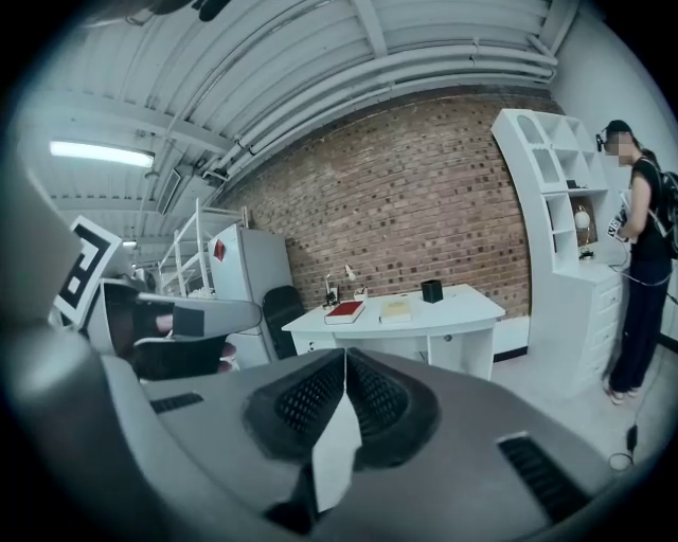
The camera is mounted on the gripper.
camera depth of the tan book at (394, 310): 753 millimeters
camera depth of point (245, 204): 1803 millimeters
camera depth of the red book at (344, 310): 917 millimeters
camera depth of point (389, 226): 1203 millimeters
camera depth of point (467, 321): 533 millimeters
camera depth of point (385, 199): 1189 millimeters
